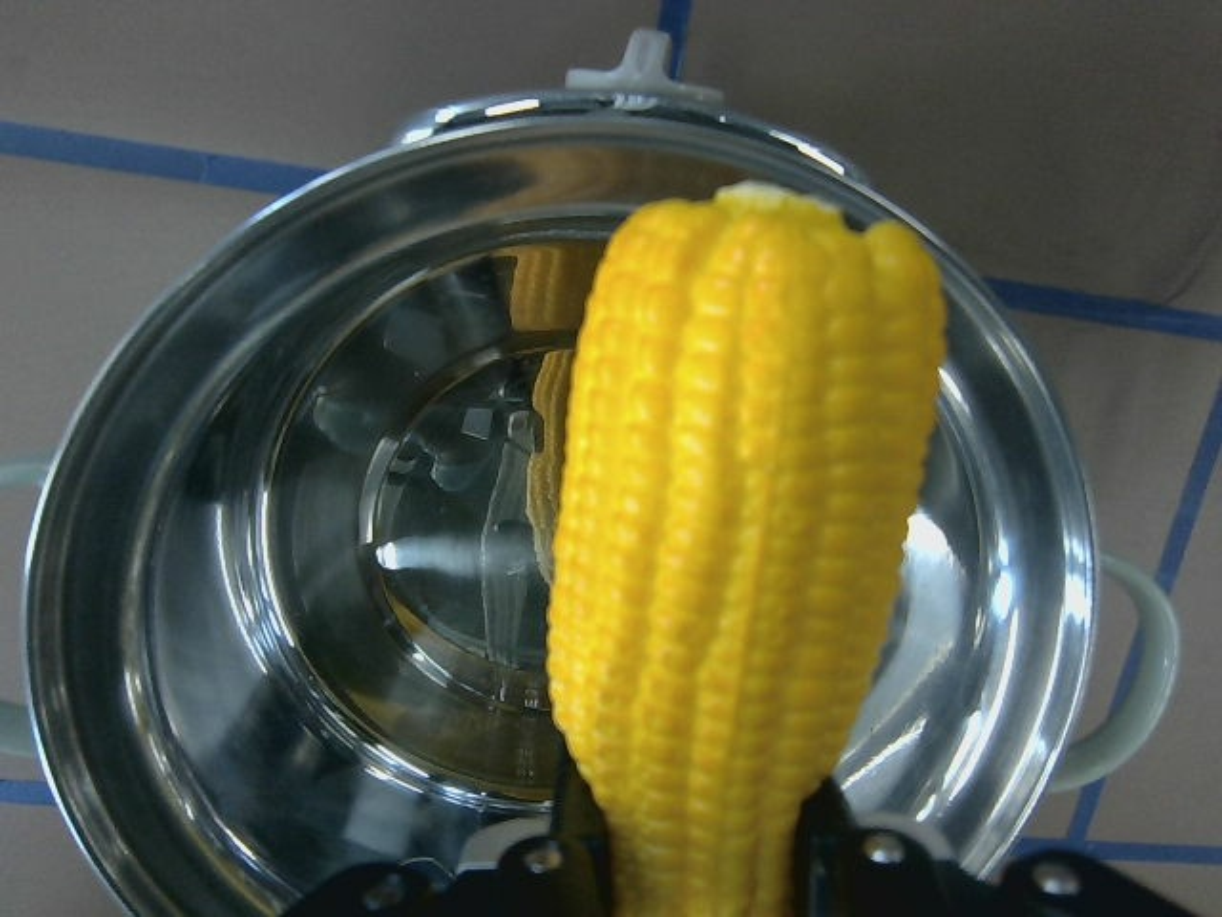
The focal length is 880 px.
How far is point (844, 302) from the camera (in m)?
0.115
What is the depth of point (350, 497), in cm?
27.6
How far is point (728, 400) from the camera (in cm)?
11.5
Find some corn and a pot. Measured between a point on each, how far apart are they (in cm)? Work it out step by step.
Corn: at (760, 342), depth ≈ 11.3 cm
Pot: at (287, 593), depth ≈ 27.0 cm
Offset across the image ≈ 13.2 cm
Depth offset = 27.0 - 11.3 = 15.7 cm
Distance = √(offset across the image² + depth offset²) = √(13.2² + 15.7²) = 20.5 cm
